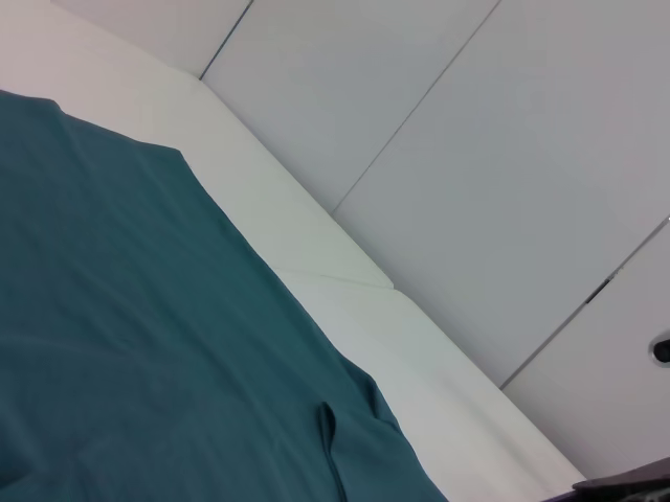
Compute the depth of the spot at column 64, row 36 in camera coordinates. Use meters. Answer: 0.861 meters
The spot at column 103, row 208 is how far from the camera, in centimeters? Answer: 51.2 centimeters
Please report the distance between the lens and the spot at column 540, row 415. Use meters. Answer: 0.865 meters
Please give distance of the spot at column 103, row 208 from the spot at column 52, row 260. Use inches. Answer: 4.1 inches
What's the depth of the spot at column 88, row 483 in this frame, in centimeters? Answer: 29.2 centimeters
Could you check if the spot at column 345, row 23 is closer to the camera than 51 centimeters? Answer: no
